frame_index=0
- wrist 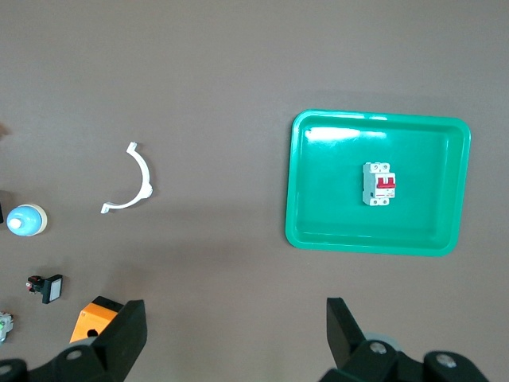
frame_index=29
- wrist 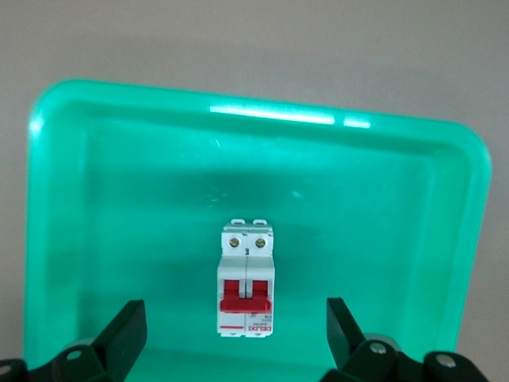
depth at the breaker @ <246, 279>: 0.195 meters
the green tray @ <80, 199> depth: 0.251 meters
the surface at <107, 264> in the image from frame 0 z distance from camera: 0.630 meters
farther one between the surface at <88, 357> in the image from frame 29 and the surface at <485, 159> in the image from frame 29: The surface at <485, 159> in the image from frame 29
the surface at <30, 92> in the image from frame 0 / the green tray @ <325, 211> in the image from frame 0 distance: 0.621 meters
